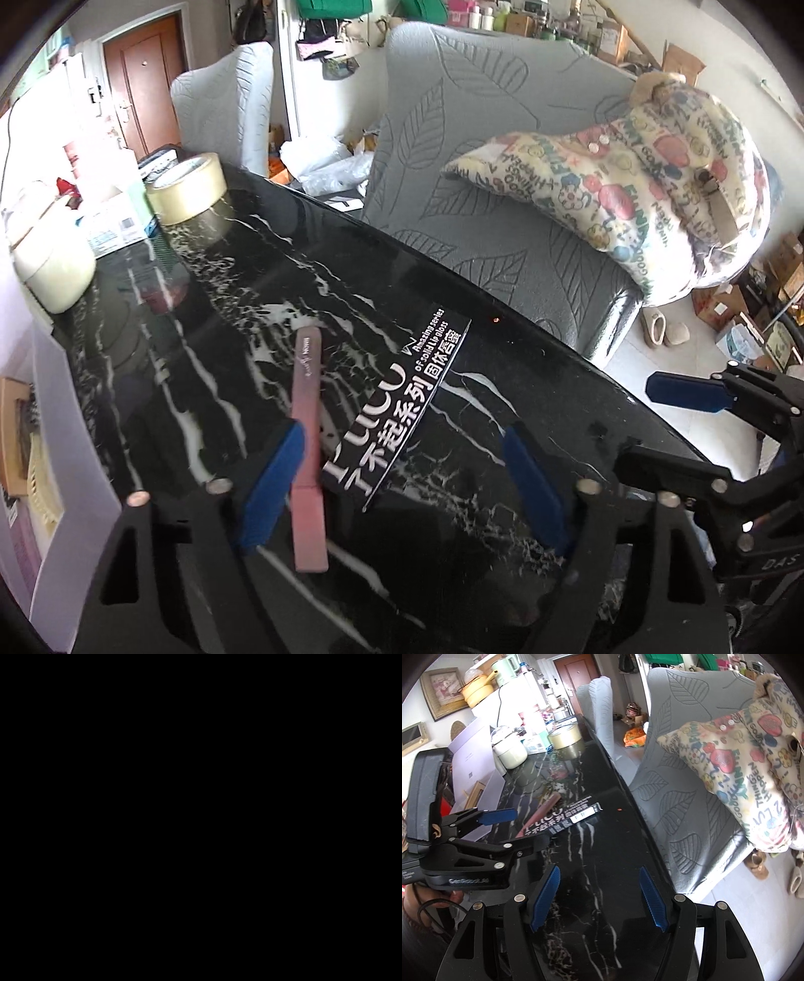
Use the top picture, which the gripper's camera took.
[request] So how far away from us is the black marble table at (241, 281) in this picture?
[reply] 217 mm.
[request] Before the grasp: does the black lip gloss box at (402, 408) fit within a 43 mm grip aperture? Return a boolean.
[reply] True
[request] Guess how far the black lip gloss box at (402, 408) is from the lens.
[reply] 143 mm.
